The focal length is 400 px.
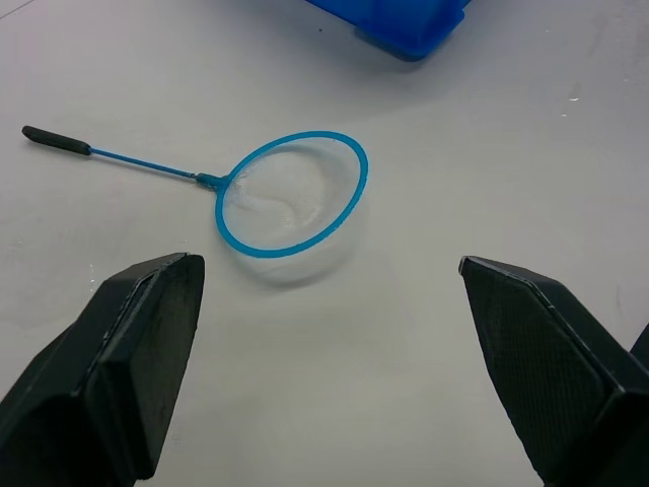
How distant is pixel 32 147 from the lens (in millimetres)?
235

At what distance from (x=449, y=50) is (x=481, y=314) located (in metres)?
0.191

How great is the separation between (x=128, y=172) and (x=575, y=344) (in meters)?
0.217

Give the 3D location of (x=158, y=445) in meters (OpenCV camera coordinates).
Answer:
(-0.029, 0.036, 0.070)

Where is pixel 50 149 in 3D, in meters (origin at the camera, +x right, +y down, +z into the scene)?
(-0.160, -0.055, 0.232)

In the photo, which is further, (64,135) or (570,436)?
(64,135)

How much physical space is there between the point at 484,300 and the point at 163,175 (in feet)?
0.586

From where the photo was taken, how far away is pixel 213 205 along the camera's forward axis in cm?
19.8

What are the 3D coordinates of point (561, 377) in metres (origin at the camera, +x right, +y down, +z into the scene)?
(0.038, 0.021, 0.063)

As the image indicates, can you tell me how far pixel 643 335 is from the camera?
14.5 centimetres

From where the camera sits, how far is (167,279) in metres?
0.075

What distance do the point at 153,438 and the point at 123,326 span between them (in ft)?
0.070

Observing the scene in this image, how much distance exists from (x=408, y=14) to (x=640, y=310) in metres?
0.179

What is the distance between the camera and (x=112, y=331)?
6.0 centimetres

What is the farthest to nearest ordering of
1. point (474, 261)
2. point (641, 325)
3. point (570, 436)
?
point (641, 325)
point (474, 261)
point (570, 436)

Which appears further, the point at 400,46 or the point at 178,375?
the point at 400,46

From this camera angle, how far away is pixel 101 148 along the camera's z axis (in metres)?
0.226

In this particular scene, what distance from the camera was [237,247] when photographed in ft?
0.601

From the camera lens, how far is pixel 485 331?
0.088 m

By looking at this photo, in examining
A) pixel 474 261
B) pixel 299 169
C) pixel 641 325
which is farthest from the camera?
pixel 299 169

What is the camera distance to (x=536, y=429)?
2.69 inches

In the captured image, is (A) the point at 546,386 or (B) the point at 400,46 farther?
(B) the point at 400,46
